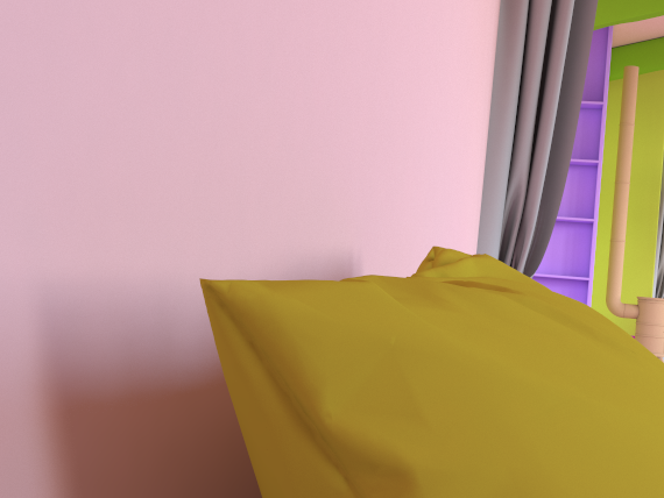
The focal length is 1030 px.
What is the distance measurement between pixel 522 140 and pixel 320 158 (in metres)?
2.58

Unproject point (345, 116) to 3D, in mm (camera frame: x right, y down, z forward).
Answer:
(19, -190, 1489)

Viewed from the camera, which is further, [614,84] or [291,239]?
[614,84]

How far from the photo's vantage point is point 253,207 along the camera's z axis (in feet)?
3.60

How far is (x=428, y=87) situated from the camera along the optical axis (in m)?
2.26

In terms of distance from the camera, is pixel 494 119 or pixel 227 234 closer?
pixel 227 234

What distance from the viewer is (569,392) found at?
0.71 metres

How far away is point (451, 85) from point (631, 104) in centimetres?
672

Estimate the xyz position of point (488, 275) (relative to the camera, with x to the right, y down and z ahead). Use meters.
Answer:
(0.19, 0.03, 1.22)

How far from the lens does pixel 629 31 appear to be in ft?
29.4

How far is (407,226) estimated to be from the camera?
2.12 m

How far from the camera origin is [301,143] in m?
1.26

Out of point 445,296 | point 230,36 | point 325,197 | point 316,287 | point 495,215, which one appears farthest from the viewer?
point 495,215

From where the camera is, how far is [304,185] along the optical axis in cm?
130

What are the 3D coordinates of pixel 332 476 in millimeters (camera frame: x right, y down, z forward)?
(0, 140, 637)

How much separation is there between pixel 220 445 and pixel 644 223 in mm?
9739

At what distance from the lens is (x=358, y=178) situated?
1610 millimetres

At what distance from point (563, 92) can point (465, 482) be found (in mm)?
3452

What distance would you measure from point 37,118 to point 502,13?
344 cm

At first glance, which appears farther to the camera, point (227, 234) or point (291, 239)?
point (291, 239)

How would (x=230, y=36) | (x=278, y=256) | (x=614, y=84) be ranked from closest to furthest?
(x=230, y=36) < (x=278, y=256) < (x=614, y=84)

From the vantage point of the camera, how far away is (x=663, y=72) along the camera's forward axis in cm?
1026

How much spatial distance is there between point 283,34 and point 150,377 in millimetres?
467
